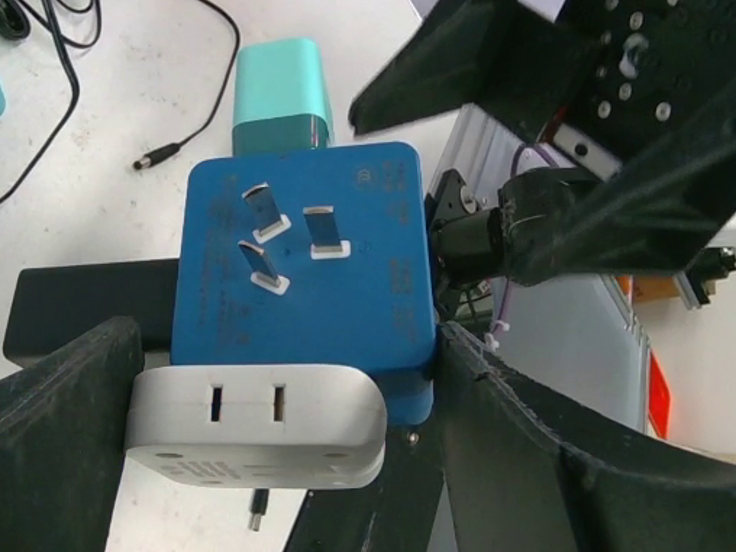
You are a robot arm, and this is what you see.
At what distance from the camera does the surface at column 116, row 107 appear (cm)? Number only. 35
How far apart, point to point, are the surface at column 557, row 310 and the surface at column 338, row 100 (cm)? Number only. 42
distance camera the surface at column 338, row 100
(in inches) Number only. 21
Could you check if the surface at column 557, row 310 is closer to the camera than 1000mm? Yes.
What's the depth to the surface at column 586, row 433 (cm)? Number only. 9
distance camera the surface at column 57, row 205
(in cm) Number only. 31
